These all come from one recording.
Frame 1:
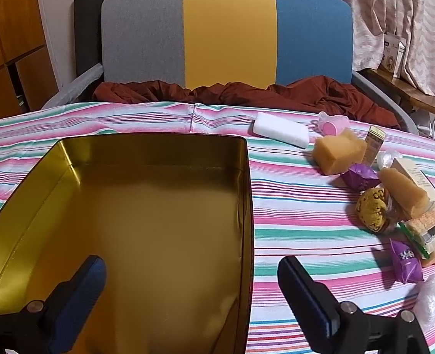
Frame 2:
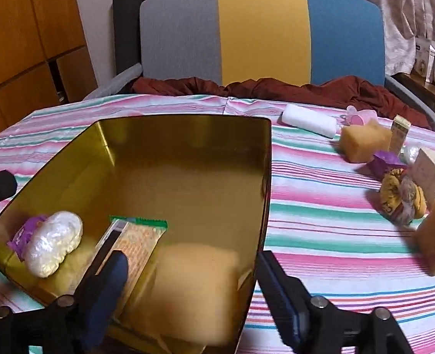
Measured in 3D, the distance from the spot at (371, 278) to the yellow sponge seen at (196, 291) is 6 inches.
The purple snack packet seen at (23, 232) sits 7 inches from the camera.
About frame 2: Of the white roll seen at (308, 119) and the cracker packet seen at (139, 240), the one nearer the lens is the cracker packet.
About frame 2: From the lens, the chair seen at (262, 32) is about 33 inches away.
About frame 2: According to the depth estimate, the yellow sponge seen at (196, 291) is 7 inches from the camera.
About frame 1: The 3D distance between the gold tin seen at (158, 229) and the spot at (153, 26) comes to 36 inches.
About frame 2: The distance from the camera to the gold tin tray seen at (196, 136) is 13 inches.
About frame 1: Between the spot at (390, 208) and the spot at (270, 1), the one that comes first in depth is the spot at (390, 208).
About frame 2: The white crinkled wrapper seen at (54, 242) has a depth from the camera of 7 inches.
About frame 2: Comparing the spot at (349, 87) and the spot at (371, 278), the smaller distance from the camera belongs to the spot at (371, 278).
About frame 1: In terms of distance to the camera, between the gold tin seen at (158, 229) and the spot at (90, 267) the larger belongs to the gold tin seen at (158, 229).
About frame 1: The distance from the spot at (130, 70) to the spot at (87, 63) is 11 inches.
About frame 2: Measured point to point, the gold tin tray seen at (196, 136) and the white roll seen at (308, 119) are 8 inches apart.
